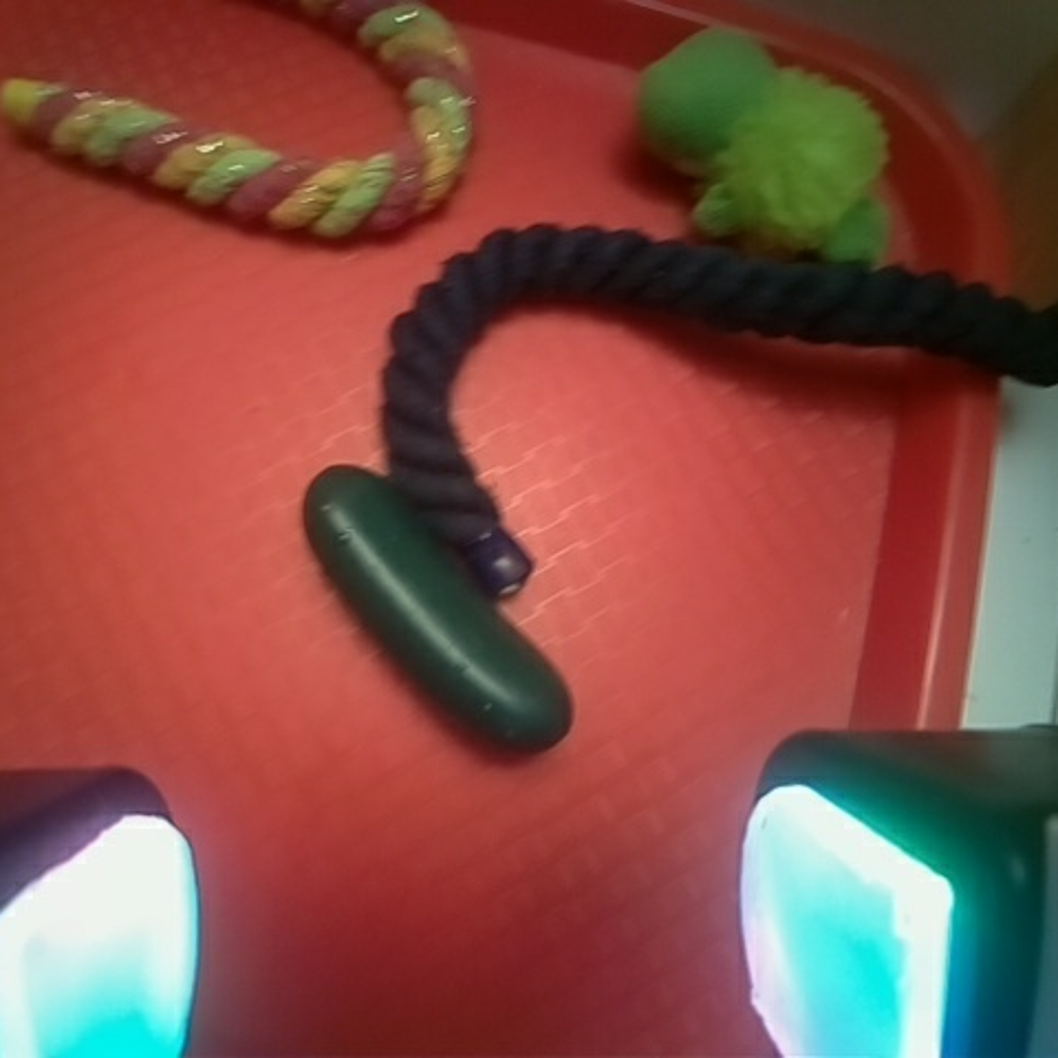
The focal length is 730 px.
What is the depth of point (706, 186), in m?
0.182
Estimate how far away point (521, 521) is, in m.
0.173
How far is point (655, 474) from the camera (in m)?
0.177
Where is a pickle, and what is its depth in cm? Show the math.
Pixel: (437, 607)
Opposite edges: (314, 483), (546, 748)
Size in pixels = √((546 − 314)² + (748 − 483)²) = 352 px
Real size ≈ 7.4 cm
Depth = focal length × real size ÷ size in pixels = 730 × 7.4 ÷ 352 = 15.3 cm
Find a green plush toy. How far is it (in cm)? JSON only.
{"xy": [770, 144], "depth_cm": 16.4}
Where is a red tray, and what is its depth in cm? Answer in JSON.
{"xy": [34, 505], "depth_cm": 17.0}
